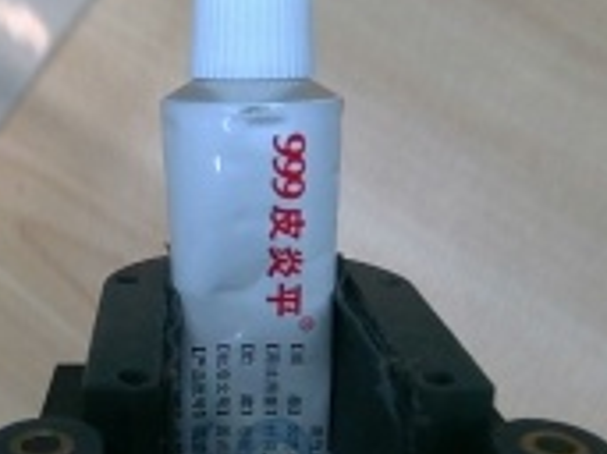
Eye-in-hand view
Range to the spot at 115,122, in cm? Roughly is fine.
Roughly 19 cm

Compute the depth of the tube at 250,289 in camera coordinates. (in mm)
Roughly 89 mm

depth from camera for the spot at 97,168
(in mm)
Roughly 184 mm

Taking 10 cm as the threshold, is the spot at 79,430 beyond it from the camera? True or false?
False

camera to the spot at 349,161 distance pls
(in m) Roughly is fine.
Roughly 0.19 m

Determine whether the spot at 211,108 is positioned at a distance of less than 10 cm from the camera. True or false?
True

